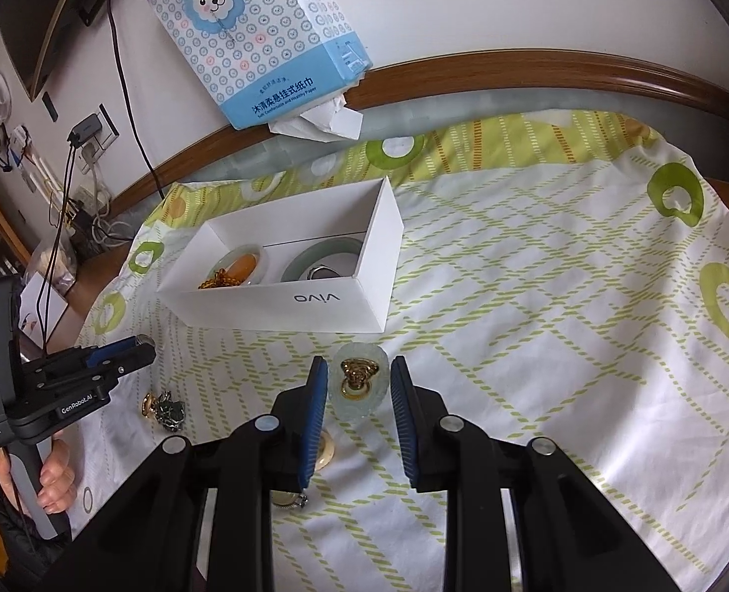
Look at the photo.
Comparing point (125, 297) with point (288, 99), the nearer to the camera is point (288, 99).
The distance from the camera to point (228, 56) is 20.8cm.
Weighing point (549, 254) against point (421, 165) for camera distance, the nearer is point (549, 254).
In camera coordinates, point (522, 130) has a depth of 23.2cm.
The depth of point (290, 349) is 18.5cm.
